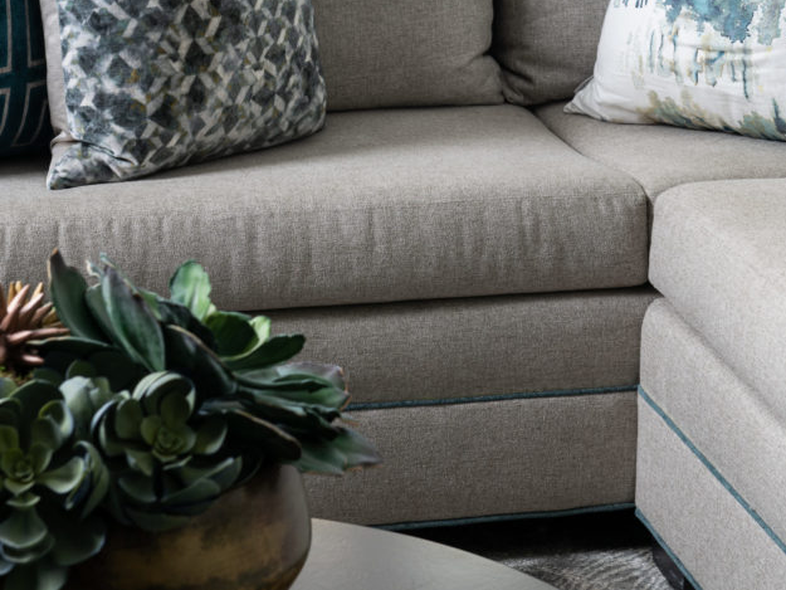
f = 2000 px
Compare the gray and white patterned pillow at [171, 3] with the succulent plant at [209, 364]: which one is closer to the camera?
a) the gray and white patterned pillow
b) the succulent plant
b)
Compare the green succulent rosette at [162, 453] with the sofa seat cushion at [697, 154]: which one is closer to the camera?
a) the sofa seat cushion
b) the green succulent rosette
b)
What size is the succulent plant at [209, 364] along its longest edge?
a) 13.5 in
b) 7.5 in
a)
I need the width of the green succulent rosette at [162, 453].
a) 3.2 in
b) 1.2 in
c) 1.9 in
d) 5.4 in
d)
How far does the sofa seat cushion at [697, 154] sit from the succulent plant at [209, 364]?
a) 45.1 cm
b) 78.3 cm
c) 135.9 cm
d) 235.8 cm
c)
